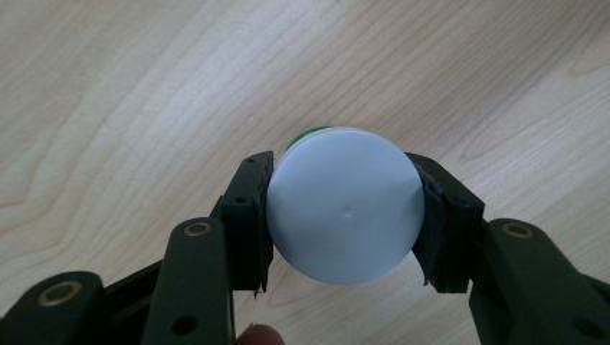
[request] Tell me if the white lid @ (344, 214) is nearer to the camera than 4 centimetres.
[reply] No
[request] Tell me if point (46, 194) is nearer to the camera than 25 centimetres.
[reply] Yes
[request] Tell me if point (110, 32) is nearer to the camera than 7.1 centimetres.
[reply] No
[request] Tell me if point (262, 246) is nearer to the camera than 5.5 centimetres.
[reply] No
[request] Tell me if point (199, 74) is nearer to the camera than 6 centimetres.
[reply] No
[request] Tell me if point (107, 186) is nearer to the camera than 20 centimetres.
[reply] Yes
